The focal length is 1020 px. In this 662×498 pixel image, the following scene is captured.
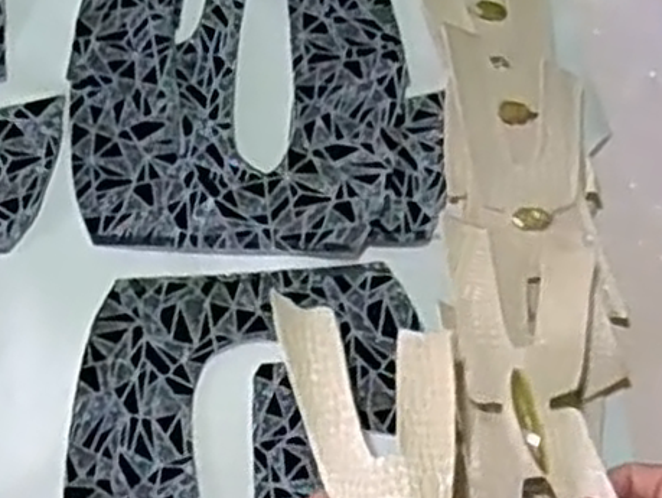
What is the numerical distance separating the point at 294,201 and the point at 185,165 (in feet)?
0.210

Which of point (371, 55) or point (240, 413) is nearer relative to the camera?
point (240, 413)

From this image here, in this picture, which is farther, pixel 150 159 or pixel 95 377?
pixel 150 159

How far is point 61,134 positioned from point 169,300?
119mm

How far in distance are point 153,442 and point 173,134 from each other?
0.574ft

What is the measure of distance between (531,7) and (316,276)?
0.711 feet

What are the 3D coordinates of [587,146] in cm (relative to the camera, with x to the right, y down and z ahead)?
(14.3, -5.7, 58.4)

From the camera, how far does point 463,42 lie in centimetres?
58.8

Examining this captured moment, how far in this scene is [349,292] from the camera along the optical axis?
53.2 centimetres

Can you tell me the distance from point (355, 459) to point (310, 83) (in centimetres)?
23.4

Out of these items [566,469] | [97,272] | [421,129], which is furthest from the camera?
[421,129]

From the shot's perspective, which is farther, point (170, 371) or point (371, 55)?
point (371, 55)

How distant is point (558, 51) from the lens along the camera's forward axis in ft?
2.031

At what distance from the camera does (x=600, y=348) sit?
524 mm

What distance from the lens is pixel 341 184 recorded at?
55.8 cm

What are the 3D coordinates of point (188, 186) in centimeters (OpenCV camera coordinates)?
(-7.8, -3.4, 55.0)

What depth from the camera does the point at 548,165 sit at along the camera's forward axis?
567 mm

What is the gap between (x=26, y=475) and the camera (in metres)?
0.481

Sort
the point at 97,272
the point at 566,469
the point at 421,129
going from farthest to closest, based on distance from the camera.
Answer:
the point at 421,129 > the point at 97,272 > the point at 566,469

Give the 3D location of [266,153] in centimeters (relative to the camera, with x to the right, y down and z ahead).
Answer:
(-3.6, -5.3, 56.3)

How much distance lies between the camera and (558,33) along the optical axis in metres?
0.622

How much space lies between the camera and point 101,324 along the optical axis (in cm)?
51.0

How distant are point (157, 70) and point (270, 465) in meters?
0.240
